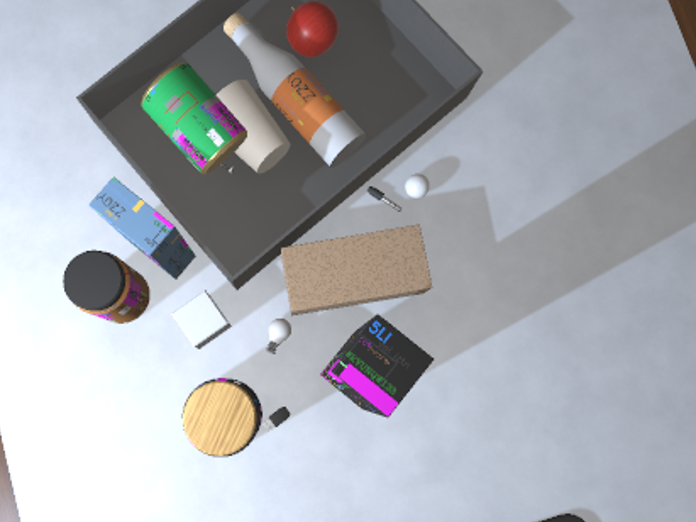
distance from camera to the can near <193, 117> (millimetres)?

715 mm

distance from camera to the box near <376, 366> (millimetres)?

603 mm

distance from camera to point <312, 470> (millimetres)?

782 mm

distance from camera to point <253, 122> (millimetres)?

782 mm

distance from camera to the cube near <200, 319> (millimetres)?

755 mm

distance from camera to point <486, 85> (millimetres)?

900 mm

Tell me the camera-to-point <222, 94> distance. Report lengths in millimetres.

779 mm

